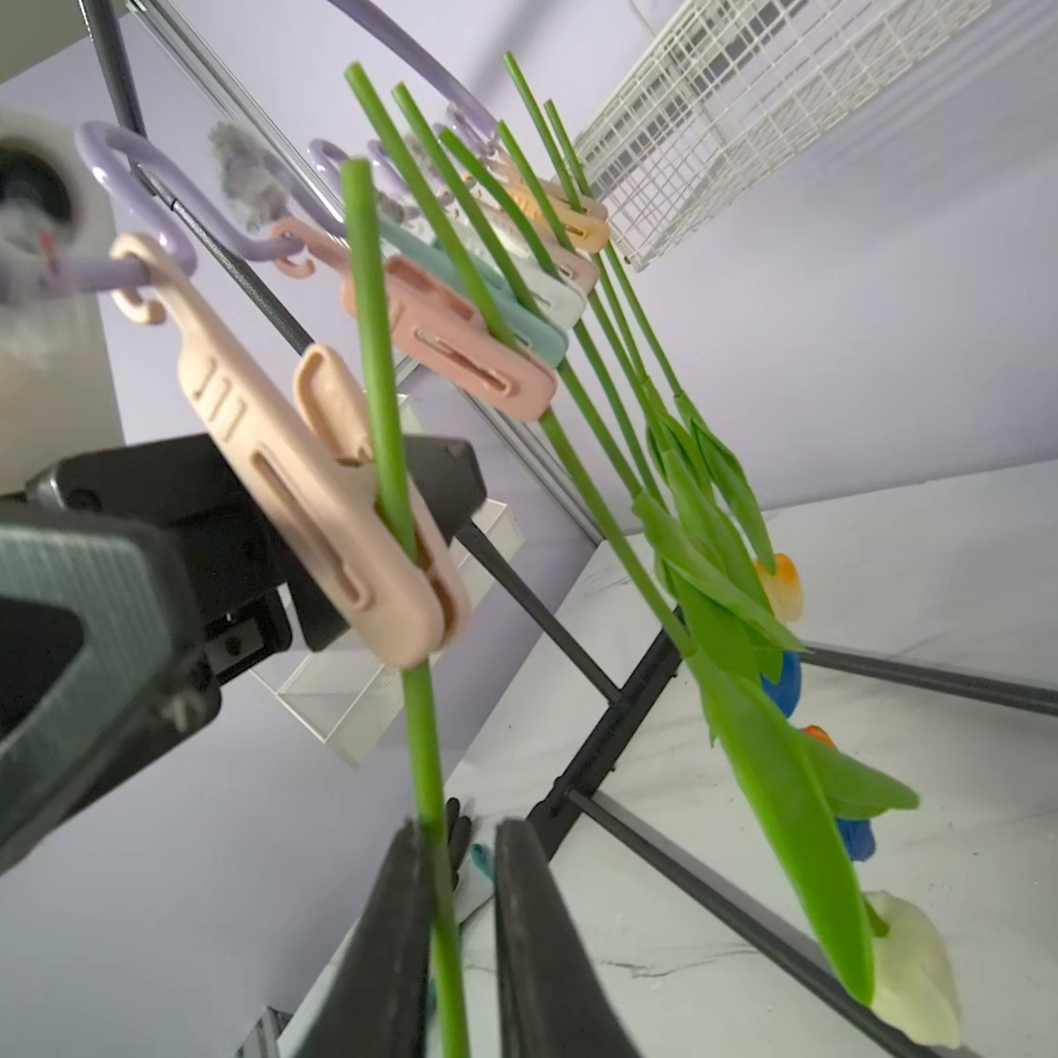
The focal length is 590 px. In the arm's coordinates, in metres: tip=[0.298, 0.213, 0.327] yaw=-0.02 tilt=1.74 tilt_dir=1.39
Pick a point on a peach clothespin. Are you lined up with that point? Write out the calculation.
Peach clothespin: at (310, 494)
Where the gripper would land if it went straight down: (460, 855)
Offset right in the image ≈ 0.019 m (as if seen from straight overhead; perspective puts the point's pixel left of the landing spot)
Offset up in the image ≈ 0.008 m
Image right, in the arm's axes = (cos(yaw), sin(yaw)) = (cos(-0.02), sin(-0.02)) = (1.000, -0.020)
Image up, in the arm's axes = (-sin(yaw), cos(yaw)) = (0.020, 1.000)
Move = offset right × image right + offset up × image up = 0.019 × (1.000, -0.020) + 0.008 × (0.020, 1.000) = (0.019, 0.008) m
New position = tip + move = (0.298, 0.213) + (0.019, 0.008) = (0.317, 0.221) m
Length of the move = √(0.019² + 0.008²) = 0.021 m
Lined up (within 0.02 m)? 0.021 ≥ 0.02, so no
